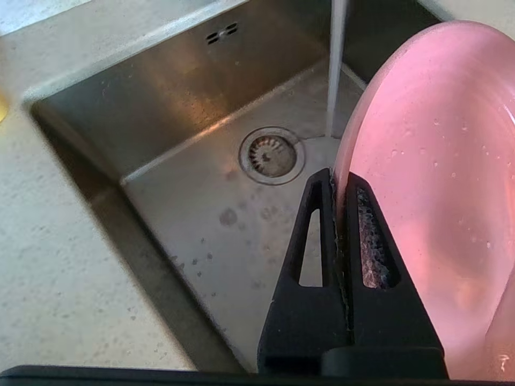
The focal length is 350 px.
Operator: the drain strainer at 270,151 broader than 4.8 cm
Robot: yes
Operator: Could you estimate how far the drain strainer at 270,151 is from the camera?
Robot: 603 mm
